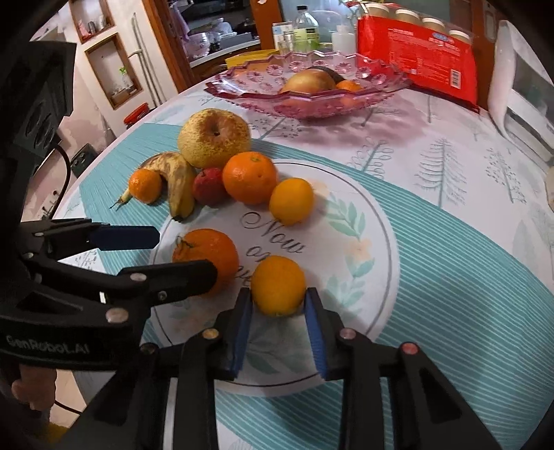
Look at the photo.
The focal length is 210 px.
(1) How far from the camera would you say the point at column 112, row 281 is?
Solution: Around 0.062 metres
(2) How far from the camera would you say the point at column 233, row 176 is?
Solution: Around 0.156 metres
(3) How far from the camera would you say the point at column 398, row 198 is?
Solution: Around 0.159 metres
(4) How far from the camera would you say the point at column 171, row 183 is?
Solution: Around 0.177 metres
(5) How far from the camera would you say the point at column 114, row 231 is?
Solution: Around 0.121 metres
(6) How far from the camera would you say the point at column 336, row 147 is?
Solution: Around 0.206 metres
(7) Guess how far the point at column 220, row 144 is from the lens.
Solution: Around 0.169 metres
(8) Distance, the point at column 336, row 147 to the point at column 114, row 231?
Solution: Around 0.221 metres
